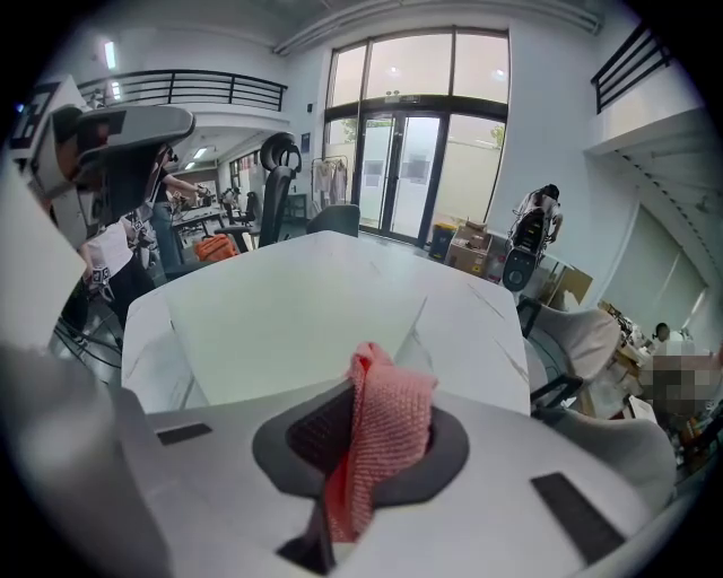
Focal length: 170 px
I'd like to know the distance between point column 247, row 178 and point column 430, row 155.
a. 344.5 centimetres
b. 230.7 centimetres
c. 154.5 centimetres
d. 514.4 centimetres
d
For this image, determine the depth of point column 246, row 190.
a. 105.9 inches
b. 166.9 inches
b
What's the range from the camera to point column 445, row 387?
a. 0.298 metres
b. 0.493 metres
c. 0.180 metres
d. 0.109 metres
c
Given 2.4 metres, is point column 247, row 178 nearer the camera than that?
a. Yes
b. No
b
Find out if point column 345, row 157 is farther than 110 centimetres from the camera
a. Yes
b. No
a
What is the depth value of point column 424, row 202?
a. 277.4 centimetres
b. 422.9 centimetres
a
